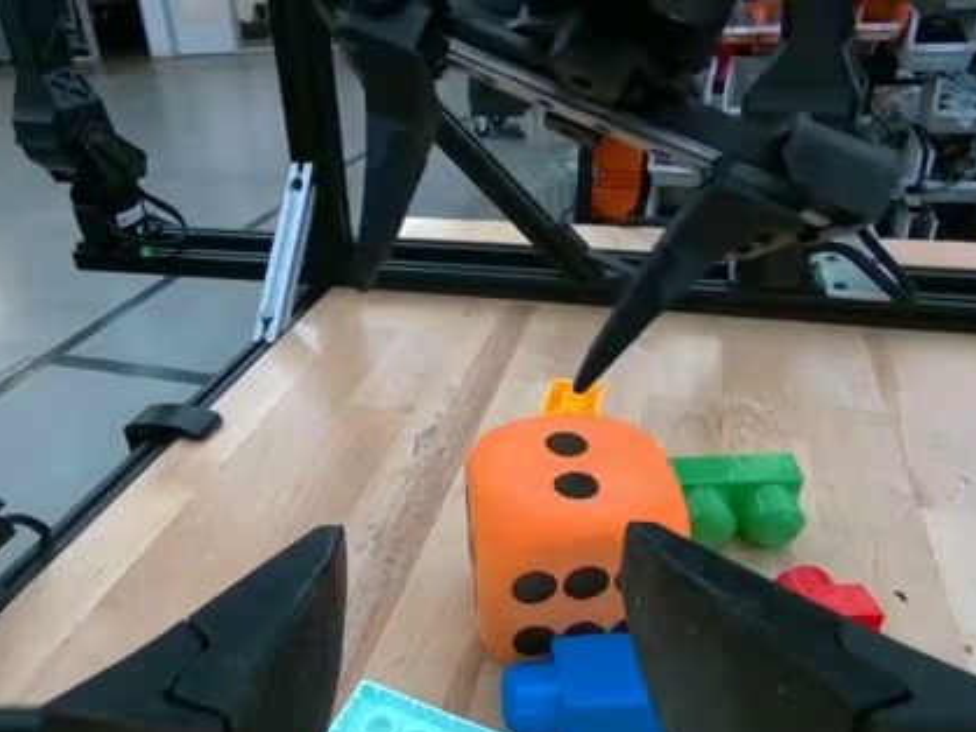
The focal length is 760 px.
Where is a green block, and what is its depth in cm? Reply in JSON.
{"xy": [739, 488], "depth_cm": 35.4}
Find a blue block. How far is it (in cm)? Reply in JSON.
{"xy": [574, 698], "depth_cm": 26.5}
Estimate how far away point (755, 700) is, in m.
0.071
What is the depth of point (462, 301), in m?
0.624
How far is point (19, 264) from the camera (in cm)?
320.8
